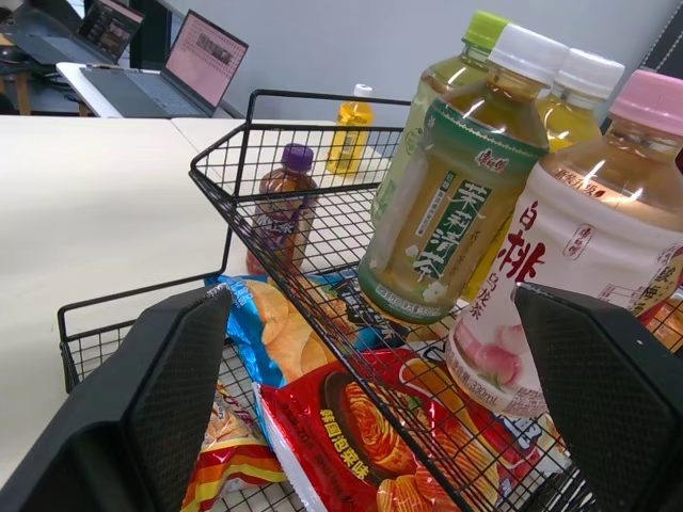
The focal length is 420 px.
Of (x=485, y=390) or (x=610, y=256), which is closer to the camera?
(x=610, y=256)

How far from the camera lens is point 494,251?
0.21 m

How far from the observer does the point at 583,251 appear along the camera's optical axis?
154 mm

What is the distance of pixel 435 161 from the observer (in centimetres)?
19.1

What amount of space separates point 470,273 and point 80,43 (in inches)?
67.77

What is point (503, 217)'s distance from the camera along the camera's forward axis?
197 millimetres

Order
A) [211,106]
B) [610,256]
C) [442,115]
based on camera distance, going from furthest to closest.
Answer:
[211,106], [442,115], [610,256]

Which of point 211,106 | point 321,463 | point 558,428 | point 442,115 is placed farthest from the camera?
point 211,106

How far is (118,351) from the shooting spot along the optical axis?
6.7 centimetres

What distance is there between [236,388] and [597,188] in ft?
0.90

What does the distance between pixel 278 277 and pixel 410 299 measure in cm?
7.1

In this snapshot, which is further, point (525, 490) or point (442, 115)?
point (525, 490)

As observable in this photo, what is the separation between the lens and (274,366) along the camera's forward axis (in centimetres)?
27.8

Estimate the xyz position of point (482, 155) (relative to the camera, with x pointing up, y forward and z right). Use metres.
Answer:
(0.046, 0.179, 0.060)

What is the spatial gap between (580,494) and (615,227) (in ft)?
0.39

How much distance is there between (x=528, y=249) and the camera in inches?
6.62

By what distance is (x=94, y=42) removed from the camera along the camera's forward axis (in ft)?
4.49

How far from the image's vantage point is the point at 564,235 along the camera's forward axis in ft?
0.51

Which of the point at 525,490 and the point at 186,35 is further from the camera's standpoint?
the point at 186,35

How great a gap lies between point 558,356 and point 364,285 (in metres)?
0.15

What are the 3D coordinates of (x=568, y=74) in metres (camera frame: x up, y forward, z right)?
(0.097, 0.211, 0.115)

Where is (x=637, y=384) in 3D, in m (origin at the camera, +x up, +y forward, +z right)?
(-0.019, 0.062, 0.044)

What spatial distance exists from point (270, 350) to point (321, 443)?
0.242 feet
